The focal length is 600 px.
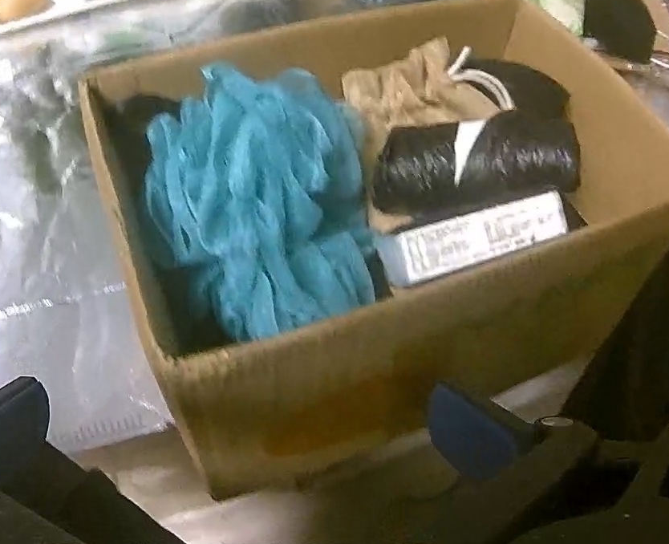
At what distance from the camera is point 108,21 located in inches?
21.57

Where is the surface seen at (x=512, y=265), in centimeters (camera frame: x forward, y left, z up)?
(21.4, -6.6, 0.2)

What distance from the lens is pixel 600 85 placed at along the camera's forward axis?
0.968 feet

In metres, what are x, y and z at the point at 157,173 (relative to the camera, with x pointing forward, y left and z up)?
(0.232, 0.071, 0.040)

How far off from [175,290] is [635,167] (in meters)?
0.242

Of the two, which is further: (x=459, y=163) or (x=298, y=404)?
(x=459, y=163)

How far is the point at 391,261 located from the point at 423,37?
6.10 inches

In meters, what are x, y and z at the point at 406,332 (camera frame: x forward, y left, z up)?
(0.215, -0.026, -0.022)

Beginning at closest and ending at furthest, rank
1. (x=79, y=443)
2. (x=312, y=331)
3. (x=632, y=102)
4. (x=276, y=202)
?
(x=312, y=331) → (x=276, y=202) → (x=632, y=102) → (x=79, y=443)

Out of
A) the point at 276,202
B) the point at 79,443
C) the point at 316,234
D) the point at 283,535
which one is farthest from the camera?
the point at 283,535

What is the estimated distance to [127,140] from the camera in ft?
0.869

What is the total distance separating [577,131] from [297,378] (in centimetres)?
22.5

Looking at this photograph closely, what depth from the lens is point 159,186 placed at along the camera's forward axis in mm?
230

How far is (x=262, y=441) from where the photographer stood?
0.801ft

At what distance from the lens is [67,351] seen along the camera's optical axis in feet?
1.167

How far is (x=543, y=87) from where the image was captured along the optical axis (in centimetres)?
30.6

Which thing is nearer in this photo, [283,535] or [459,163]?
[459,163]

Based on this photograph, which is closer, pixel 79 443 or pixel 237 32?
pixel 79 443

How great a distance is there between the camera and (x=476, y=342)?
0.831ft

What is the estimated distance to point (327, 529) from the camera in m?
0.714

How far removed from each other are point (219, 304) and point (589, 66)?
0.776 feet

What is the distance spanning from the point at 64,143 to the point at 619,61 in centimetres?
55.4

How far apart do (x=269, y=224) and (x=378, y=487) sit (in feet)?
1.991
